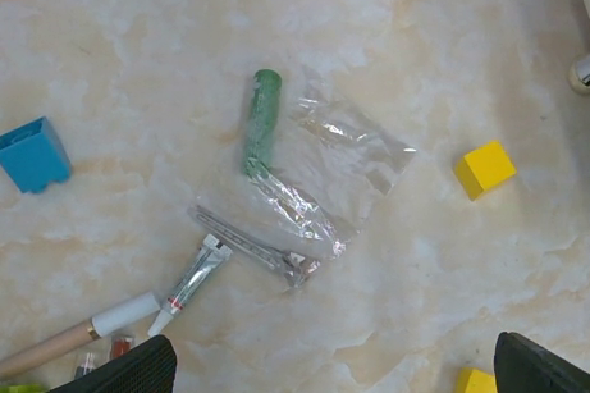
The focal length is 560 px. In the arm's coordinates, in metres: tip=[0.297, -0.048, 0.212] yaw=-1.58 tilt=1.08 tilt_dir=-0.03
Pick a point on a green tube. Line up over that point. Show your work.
Green tube: at (263, 122)
Spot straight below the gripper: (320, 373)
Gap right in the picture: about -0.037 m
Gap up in the picture: about 0.153 m
Picture right, in the arm's axes = (cos(yaw), sin(yaw)) = (cos(-1.58), sin(-1.58)) = (-0.009, -1.000)
Picture up, in the arm's axes = (-sin(yaw), cos(yaw)) = (1.000, -0.009)
Move = gap right * picture right + gap up * picture up = -0.037 * (-0.009, -1.000) + 0.153 * (1.000, -0.009) = (0.153, 0.036) m
Goal = tip + move = (0.297, -0.048) + (0.153, 0.036) = (0.450, -0.012) m
Length of the move = sqrt(0.153^2 + 0.036^2) = 0.157 m
Already lined up (within 0.02 m)? 0.157 >= 0.02, so no
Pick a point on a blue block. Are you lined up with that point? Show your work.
Blue block: at (33, 155)
Spot straight below the gripper: (320, 373)
Gap right in the picture: about -0.173 m
Gap up in the picture: about 0.126 m
Picture right, in the arm's axes = (cos(yaw), sin(yaw)) = (cos(-1.58), sin(-1.58)) = (-0.009, -1.000)
Picture up, in the arm's axes = (-sin(yaw), cos(yaw)) = (1.000, -0.009)
Move = gap right * picture right + gap up * picture up = -0.173 * (-0.009, -1.000) + 0.126 * (1.000, -0.009) = (0.128, 0.172) m
Goal = tip + move = (0.297, -0.048) + (0.128, 0.172) = (0.425, 0.124) m
Length of the move = sqrt(0.128^2 + 0.172^2) = 0.214 m
Lined up (within 0.02 m)? 0.214 >= 0.02, so no
